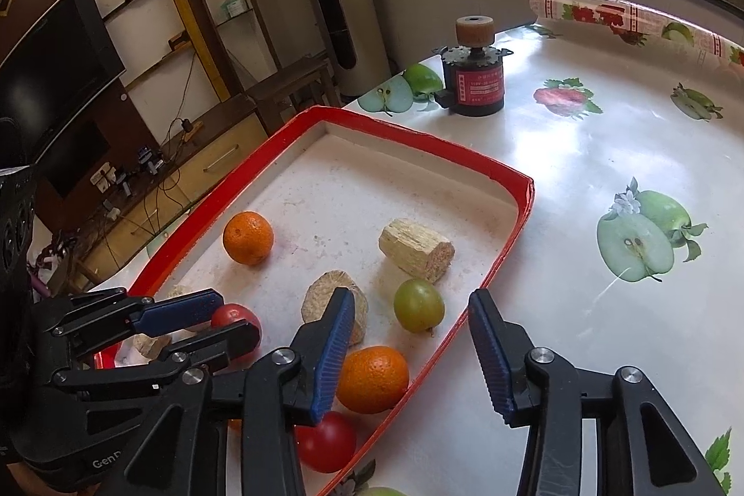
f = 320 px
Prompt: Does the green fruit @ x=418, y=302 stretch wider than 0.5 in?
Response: Yes

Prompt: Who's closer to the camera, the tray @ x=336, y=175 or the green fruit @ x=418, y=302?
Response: the green fruit

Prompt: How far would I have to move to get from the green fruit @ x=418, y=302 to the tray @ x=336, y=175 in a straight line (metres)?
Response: That's roughly 0.137 m.

